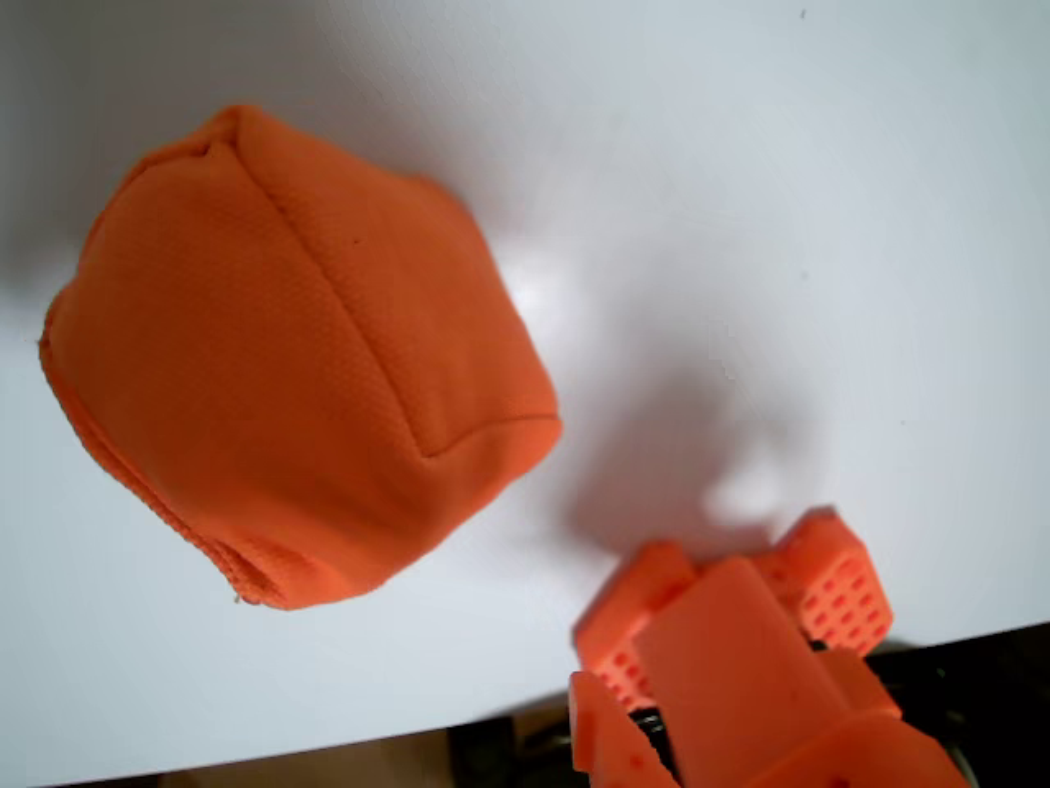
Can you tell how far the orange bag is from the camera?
0.072 m or so.
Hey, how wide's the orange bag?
0.075 m wide.
